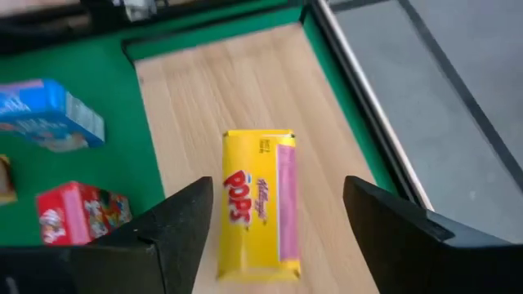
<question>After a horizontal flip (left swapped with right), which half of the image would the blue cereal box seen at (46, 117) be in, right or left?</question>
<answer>Right</answer>
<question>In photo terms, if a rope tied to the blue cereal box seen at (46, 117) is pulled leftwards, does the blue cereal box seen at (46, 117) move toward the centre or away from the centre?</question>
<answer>Away from the centre</answer>
